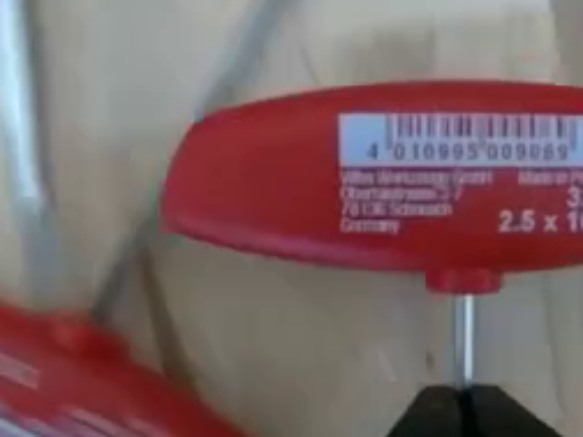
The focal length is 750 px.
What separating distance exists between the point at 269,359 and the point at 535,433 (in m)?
0.045

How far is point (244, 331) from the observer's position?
0.377 ft

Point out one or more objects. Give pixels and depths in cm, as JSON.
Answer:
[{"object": "red T-handle hex key", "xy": [456, 176], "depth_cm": 8.7}]

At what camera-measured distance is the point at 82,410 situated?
0.330 feet

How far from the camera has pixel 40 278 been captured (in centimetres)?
11.7

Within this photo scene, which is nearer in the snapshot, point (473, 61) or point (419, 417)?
point (419, 417)

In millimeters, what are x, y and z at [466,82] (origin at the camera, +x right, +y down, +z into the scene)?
(21, -16, 90)

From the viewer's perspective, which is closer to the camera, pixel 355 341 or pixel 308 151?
pixel 308 151

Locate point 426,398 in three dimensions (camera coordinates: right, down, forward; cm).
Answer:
(1.8, 2.4, 9.6)

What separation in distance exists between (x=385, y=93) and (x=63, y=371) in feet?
0.182

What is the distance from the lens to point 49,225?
0.117 metres

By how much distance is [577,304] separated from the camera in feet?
0.371

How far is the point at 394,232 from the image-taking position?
0.291 feet

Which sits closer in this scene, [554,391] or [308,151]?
[308,151]

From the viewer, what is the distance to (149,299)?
11.6cm

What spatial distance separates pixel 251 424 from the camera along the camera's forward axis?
0.375ft

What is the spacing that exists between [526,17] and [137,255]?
2.77 inches
